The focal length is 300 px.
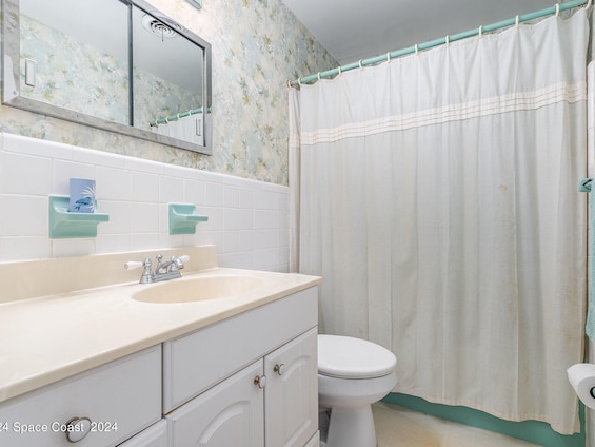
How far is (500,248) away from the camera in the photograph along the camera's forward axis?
1364 mm

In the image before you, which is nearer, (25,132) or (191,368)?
(191,368)

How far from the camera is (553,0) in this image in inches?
66.0

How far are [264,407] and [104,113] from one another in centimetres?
104

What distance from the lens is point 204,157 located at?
53.8 inches

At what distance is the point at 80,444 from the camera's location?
468 mm

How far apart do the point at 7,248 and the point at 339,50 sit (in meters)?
2.27

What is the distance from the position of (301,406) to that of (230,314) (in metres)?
0.52

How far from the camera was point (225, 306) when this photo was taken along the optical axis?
73 centimetres

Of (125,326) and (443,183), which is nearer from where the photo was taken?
(125,326)

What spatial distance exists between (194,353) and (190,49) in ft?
4.06

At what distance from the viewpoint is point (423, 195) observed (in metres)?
1.54

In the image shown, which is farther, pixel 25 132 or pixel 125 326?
pixel 25 132

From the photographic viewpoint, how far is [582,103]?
122cm

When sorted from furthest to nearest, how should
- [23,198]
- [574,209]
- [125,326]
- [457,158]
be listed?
[457,158]
[574,209]
[23,198]
[125,326]

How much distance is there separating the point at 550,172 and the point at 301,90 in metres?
1.38

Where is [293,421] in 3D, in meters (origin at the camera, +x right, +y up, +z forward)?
(-0.01, -0.63, 0.97)

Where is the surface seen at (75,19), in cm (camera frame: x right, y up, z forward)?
(-68, 62, 96)

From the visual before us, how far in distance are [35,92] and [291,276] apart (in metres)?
0.94

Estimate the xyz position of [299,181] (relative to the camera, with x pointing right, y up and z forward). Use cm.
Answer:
(2, 26, 192)

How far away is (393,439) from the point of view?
1457 millimetres

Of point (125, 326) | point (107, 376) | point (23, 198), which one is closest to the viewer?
point (107, 376)

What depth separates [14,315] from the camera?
2.22 ft
